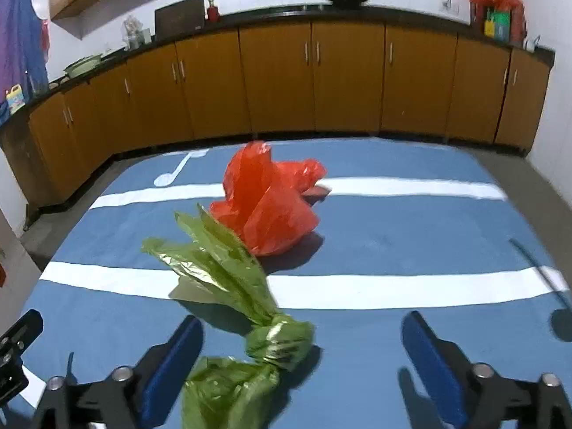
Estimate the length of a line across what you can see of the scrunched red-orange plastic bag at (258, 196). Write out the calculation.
Actual span ≈ 7.5 cm
Edge pixels: (222, 182), (318, 221)
Span in pixels = √((318 - 222)² + (221 - 182)²) = 104 px
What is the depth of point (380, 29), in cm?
101.4
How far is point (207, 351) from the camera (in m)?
0.154
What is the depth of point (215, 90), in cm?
129.8
